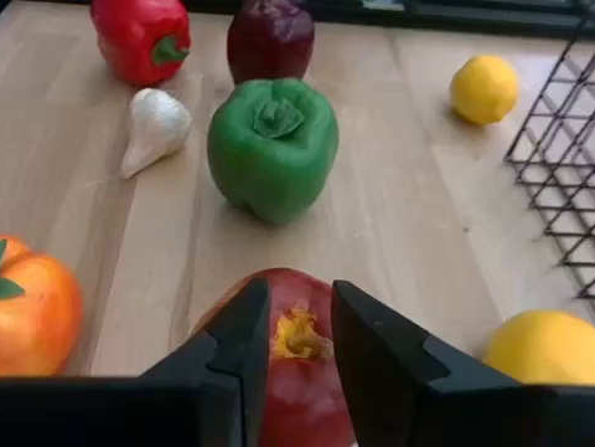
Prompt: how about the lemon near (549, 348), up or down from the gripper axis in the gripper cam?
Response: Down.

Prompt: The lemon near (549, 348) — left of the gripper or not? Answer yes or no.
Response: No.

Prompt: Gripper-frame vertical error to the green pepper near (273, 128), in inches?
Response: That's 1.1 inches up, gripper frame.

